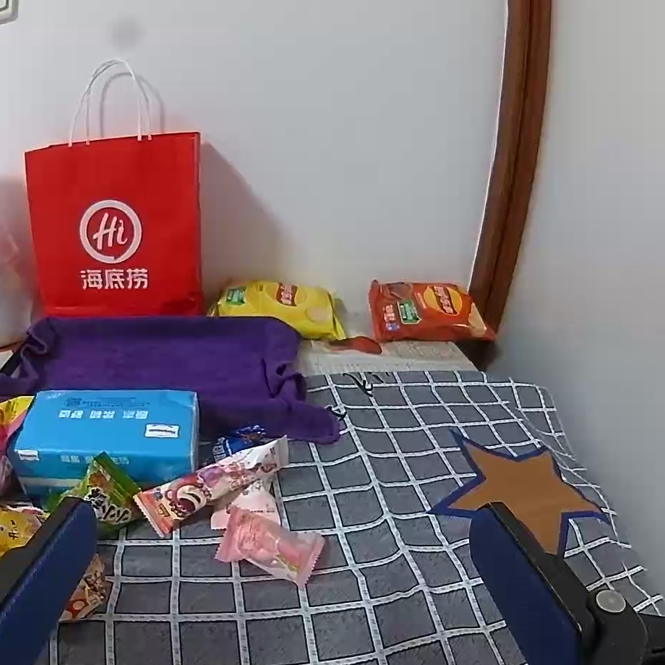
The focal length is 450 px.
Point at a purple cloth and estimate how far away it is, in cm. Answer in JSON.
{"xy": [243, 377], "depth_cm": 50.5}
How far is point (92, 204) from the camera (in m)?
0.494
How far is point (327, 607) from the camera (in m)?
0.268
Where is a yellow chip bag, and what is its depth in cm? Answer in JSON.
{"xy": [308, 309], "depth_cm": 62.5}
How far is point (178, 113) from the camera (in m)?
0.530
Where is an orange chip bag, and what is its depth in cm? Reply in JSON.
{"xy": [404, 309], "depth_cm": 64.7}
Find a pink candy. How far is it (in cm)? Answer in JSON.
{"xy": [283, 554], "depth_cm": 29.2}
